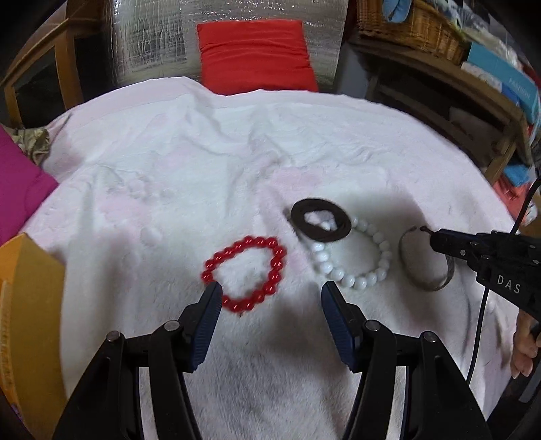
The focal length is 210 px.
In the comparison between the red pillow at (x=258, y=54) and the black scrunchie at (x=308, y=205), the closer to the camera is the black scrunchie.
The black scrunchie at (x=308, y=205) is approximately 4.8 cm in width.
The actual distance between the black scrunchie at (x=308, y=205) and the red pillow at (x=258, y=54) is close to 66.1 cm.
